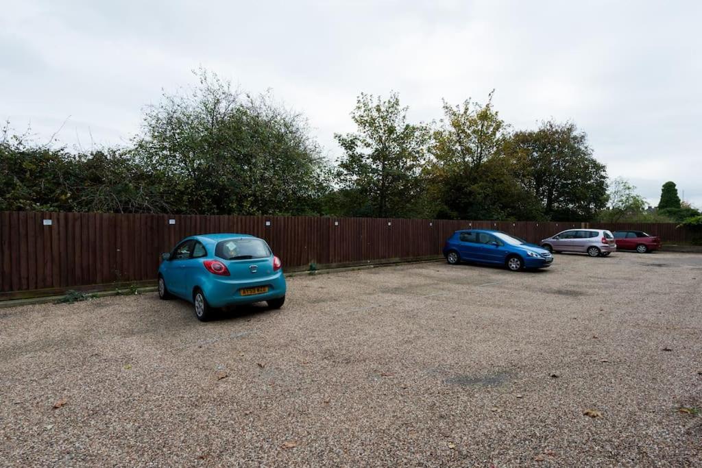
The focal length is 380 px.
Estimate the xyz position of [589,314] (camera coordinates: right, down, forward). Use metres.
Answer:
(4.24, 1.42, 6.80)

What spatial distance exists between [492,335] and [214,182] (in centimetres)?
1085

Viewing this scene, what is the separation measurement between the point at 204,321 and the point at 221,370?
7.46 ft

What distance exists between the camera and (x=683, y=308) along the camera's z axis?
7305 mm

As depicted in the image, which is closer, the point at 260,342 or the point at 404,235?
the point at 260,342

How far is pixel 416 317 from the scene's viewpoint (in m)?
6.48

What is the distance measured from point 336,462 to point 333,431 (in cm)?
38

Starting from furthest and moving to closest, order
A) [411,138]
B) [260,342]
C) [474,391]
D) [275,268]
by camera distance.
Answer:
[411,138], [275,268], [260,342], [474,391]

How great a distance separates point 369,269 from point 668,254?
19.6m

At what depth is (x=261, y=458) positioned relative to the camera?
2.60 m

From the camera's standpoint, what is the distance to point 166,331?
5660 mm

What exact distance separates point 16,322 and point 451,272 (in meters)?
11.0

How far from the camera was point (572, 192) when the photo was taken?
34.3 m

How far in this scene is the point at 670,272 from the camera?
1314 cm

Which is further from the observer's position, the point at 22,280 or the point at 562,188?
the point at 562,188

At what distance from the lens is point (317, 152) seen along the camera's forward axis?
17.0 m

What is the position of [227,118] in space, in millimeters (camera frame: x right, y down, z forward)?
(-4835, -4525, 15070)

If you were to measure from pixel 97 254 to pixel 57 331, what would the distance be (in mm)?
3414

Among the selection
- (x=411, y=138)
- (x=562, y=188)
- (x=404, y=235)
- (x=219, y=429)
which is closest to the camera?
(x=219, y=429)

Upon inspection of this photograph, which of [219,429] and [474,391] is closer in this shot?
[219,429]

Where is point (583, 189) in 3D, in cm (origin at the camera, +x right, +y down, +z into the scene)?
(2044, -391, 3369)

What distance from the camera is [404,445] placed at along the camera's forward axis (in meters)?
2.74

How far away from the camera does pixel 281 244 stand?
11953mm
